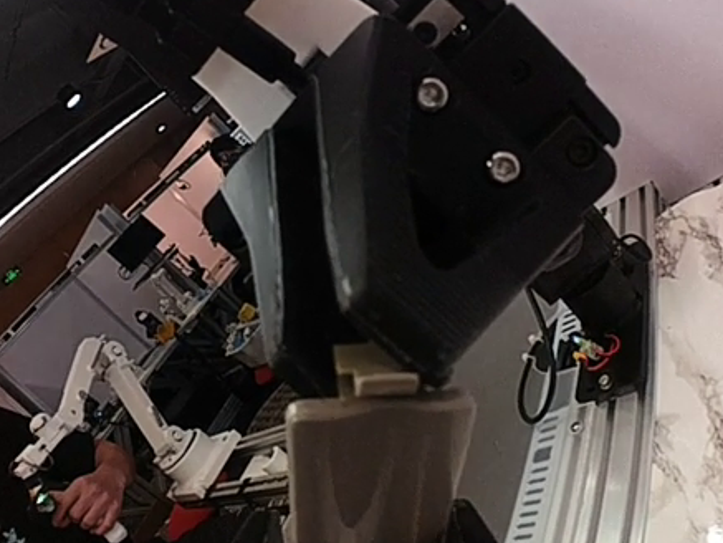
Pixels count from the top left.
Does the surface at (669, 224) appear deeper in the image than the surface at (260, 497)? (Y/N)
N
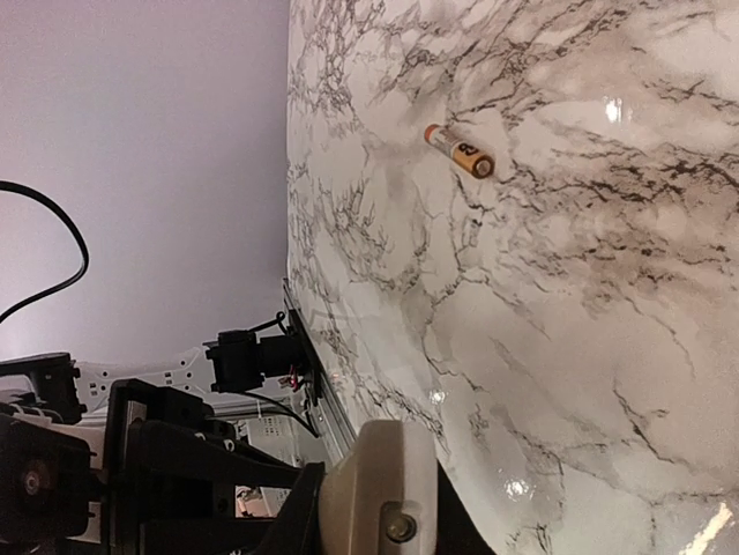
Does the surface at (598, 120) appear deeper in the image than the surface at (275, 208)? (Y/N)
N
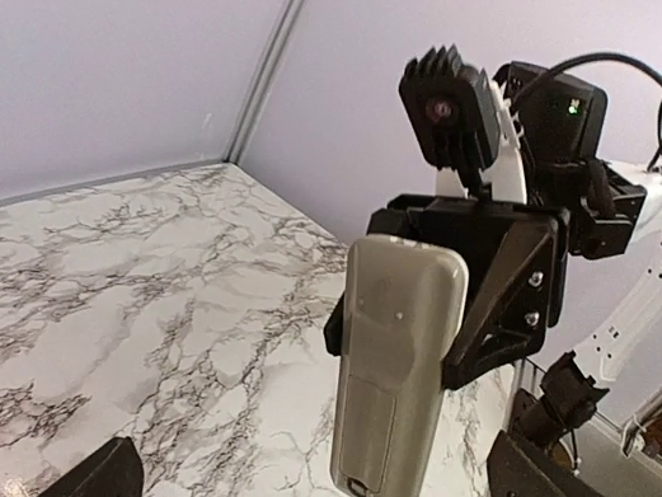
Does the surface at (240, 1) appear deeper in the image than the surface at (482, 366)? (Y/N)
Y
